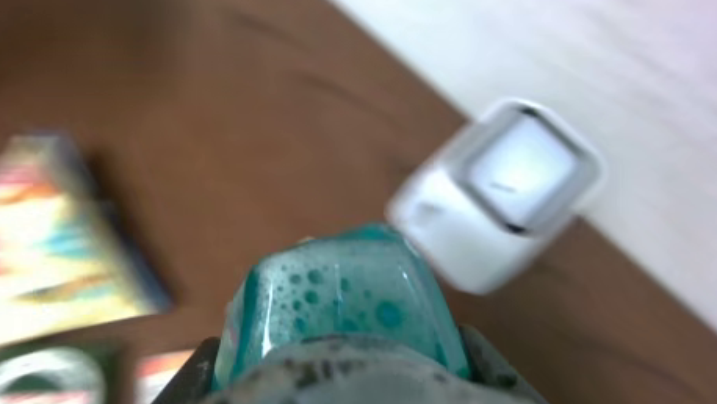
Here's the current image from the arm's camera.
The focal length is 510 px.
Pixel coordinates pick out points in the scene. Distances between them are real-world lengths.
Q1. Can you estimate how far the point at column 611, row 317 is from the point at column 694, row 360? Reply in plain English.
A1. Around 0.077 m.

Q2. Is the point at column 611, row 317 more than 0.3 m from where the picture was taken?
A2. Yes.

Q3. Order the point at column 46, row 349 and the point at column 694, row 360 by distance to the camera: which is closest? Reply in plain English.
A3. Should be the point at column 46, row 349.

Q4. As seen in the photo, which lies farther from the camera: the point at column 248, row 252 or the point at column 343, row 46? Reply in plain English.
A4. That would be the point at column 343, row 46.

